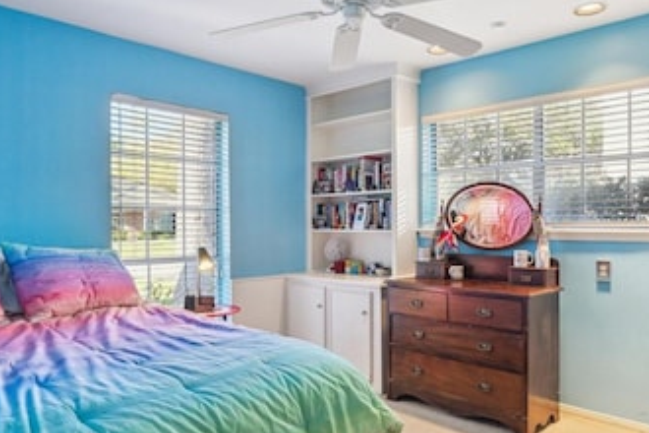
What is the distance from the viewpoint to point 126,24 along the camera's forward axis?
3.43 metres

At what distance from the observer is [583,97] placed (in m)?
3.31

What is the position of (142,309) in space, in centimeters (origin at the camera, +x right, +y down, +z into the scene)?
(-95, 49, 295)

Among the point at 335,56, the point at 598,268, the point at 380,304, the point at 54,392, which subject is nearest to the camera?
the point at 54,392

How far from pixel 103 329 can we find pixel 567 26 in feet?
10.1

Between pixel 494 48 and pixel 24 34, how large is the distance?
296 centimetres

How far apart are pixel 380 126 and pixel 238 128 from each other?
115cm

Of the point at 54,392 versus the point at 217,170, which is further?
the point at 217,170

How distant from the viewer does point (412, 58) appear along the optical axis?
12.8 ft

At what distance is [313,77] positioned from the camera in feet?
14.9

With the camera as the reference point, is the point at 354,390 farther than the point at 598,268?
No

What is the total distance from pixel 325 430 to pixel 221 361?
0.45 meters

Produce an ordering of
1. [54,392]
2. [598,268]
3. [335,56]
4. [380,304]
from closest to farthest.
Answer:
[54,392], [335,56], [598,268], [380,304]

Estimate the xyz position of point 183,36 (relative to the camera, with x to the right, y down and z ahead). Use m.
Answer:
(-0.90, -1.18, 3.61)

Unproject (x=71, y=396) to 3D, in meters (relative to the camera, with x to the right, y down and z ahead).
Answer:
(-0.73, 0.53, 1.65)

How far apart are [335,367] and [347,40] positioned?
147 cm

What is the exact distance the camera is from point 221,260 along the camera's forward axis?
4.24 meters

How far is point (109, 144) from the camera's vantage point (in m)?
3.64

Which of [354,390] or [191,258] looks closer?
[354,390]

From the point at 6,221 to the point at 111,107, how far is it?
95 centimetres

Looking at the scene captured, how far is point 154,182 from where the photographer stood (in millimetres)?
3910

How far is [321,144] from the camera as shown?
487 centimetres

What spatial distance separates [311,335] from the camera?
4.35 m
